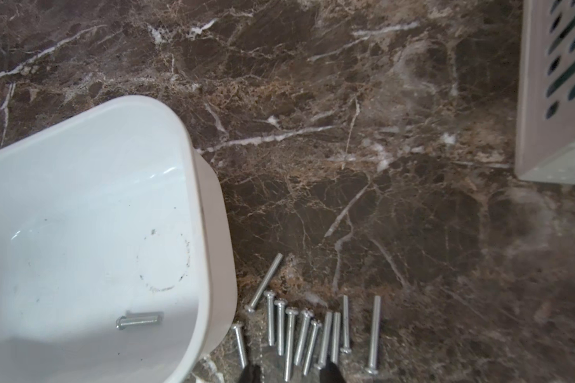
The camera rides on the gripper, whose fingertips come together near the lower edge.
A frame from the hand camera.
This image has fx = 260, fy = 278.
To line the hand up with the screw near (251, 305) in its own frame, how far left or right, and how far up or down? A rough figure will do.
Left by 2 cm, down by 4 cm.

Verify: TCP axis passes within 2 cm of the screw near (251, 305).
Nope.

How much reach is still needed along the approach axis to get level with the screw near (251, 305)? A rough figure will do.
8 cm.

